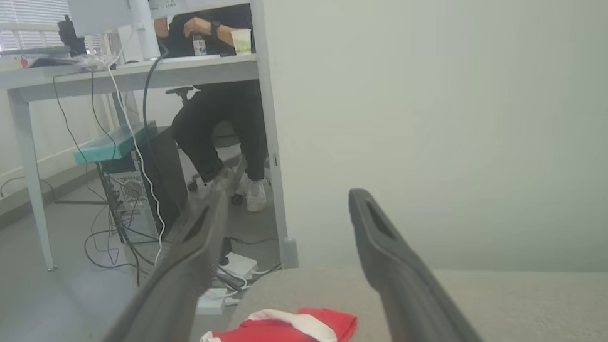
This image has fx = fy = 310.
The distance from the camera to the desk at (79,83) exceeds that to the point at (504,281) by 415mm.
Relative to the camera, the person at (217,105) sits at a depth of 1657mm.
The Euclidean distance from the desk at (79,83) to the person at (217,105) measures 770mm.
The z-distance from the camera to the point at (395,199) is 836mm.
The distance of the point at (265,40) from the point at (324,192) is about 424mm.
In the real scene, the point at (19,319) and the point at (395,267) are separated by 1542mm, point to point.
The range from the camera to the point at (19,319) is 1046mm.
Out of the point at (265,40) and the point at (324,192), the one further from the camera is the point at (324,192).
